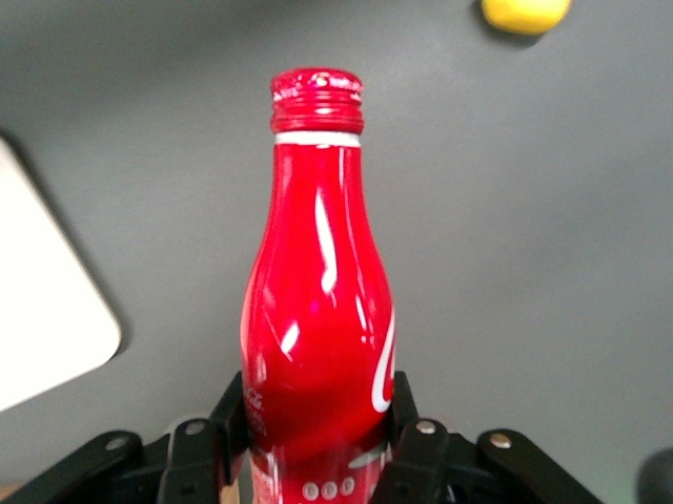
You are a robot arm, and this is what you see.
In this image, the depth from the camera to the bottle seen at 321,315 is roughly 0.111m.
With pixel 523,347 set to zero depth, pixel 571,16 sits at -0.064m.
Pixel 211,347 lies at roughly 0.447m from the camera.
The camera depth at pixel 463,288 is 0.457m.
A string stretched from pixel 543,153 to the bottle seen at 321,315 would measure 0.414m.
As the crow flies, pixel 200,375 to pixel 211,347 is 0.036m.
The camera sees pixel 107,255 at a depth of 0.422m.
